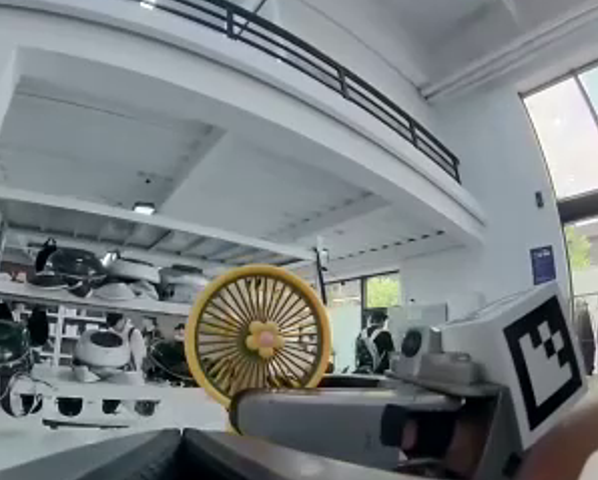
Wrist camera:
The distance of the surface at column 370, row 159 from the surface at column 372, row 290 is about 3.6m.
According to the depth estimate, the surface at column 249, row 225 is 4.3m from the camera.
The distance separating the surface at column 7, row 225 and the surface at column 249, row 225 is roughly 3.2m.
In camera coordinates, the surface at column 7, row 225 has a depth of 1.2m.
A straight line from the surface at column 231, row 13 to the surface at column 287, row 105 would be 1.1m long.
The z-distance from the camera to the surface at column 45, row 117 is 1.7m.
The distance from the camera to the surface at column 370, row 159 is 2.6m.
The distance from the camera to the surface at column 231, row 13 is 2.3m.
